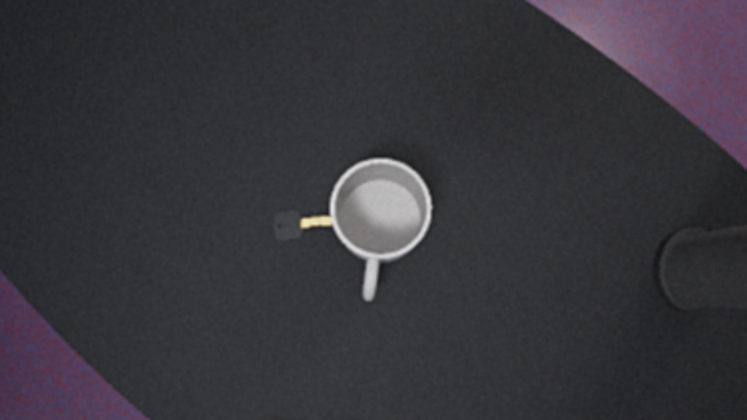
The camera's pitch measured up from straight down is 8 degrees.
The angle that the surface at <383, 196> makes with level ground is 0 degrees.
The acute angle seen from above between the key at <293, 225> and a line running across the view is 7 degrees.
